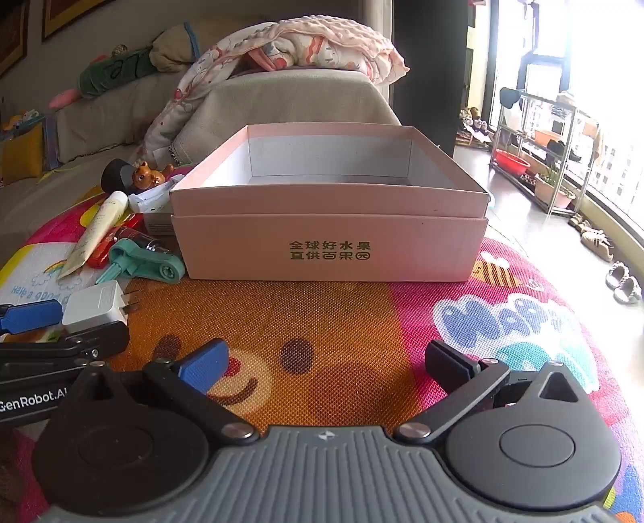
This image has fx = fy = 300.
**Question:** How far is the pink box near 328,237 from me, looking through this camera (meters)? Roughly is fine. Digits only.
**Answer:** 0.18

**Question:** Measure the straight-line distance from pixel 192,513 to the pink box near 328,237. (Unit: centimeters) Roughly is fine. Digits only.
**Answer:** 16

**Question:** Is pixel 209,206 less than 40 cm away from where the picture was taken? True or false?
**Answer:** true

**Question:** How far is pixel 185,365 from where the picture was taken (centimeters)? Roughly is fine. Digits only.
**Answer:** 9

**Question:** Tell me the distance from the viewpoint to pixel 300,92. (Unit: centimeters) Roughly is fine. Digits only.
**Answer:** 38

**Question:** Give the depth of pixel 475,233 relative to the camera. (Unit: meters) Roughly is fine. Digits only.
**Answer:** 0.17

